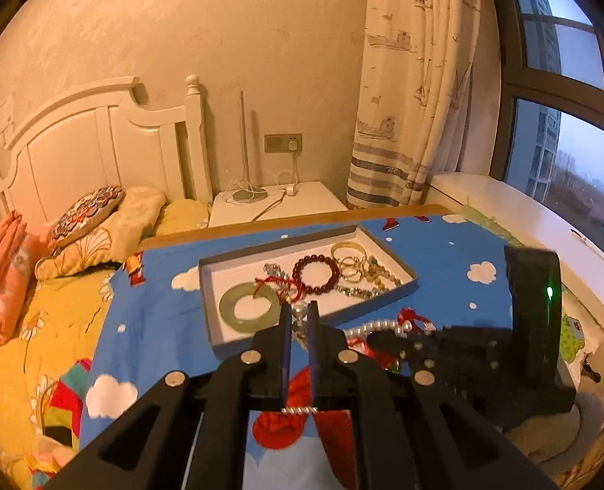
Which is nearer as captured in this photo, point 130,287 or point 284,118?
point 130,287

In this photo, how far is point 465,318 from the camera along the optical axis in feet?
0.96

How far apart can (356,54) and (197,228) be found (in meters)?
1.07

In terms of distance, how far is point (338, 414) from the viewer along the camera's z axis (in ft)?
0.66

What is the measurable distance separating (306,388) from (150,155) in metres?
1.10

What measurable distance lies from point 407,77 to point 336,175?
2.072 ft

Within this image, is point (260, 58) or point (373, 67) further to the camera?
point (260, 58)

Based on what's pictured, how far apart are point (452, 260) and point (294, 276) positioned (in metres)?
0.30

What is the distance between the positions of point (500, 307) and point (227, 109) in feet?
3.75

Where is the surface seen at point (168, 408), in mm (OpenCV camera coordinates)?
(-36, 44, 48)

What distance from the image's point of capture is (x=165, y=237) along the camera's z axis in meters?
0.48

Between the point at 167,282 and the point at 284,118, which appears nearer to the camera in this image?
the point at 167,282

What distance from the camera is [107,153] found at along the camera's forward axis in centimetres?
81.1

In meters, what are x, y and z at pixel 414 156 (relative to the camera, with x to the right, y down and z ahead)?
(0.348, -0.274, 0.671)

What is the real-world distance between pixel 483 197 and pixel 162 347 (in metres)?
0.79

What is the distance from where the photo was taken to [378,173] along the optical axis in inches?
34.66

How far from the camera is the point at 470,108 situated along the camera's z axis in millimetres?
626

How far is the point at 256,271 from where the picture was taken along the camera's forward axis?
38.5cm

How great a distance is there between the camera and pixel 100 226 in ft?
2.17

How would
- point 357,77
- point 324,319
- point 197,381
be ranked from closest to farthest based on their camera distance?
point 197,381, point 324,319, point 357,77

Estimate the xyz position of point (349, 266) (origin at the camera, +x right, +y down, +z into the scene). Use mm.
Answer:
(76, 35, 391)

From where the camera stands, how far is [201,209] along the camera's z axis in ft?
3.14

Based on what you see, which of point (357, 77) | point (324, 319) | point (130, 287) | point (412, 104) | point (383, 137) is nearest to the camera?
point (324, 319)
